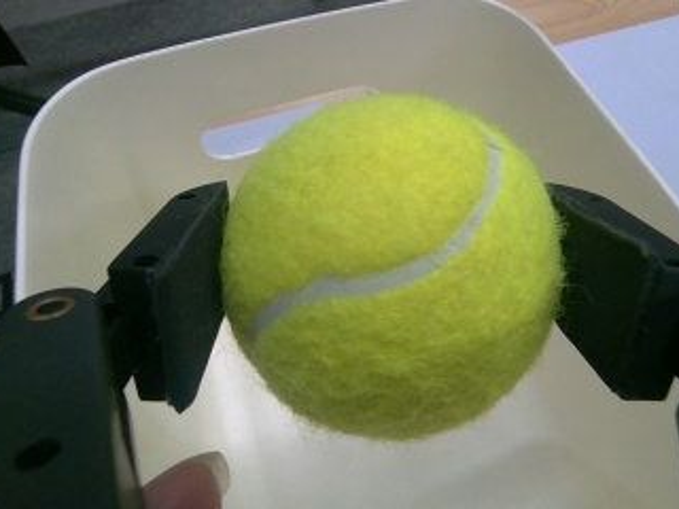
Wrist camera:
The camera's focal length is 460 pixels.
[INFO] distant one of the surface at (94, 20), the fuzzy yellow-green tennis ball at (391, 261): The surface at (94, 20).
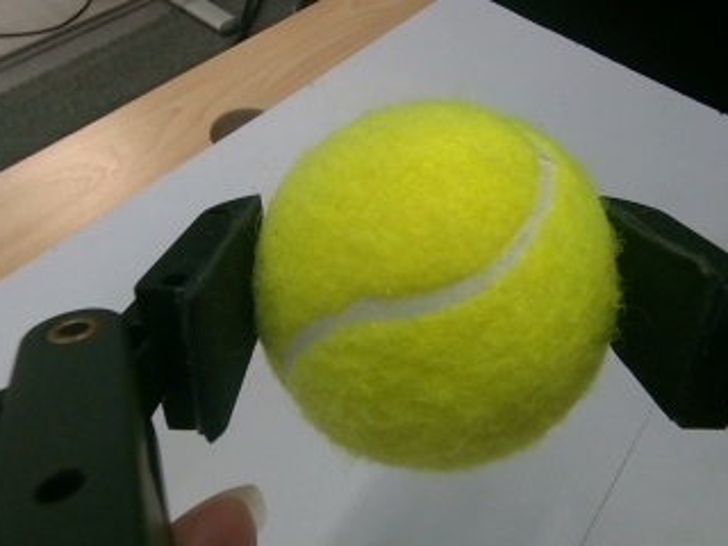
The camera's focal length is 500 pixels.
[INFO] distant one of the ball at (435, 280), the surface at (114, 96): The surface at (114, 96).
